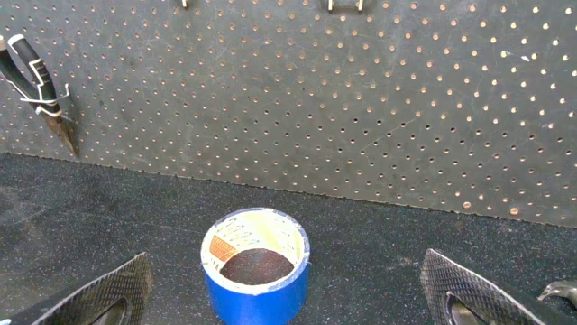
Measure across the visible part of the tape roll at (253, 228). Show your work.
True size ~ 7.7 cm
Edges: (203, 266), (308, 266)
Size in the image = 308 - 203 = 105 px
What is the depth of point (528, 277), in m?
0.262
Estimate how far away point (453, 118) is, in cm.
30.1
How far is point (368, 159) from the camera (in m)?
0.342
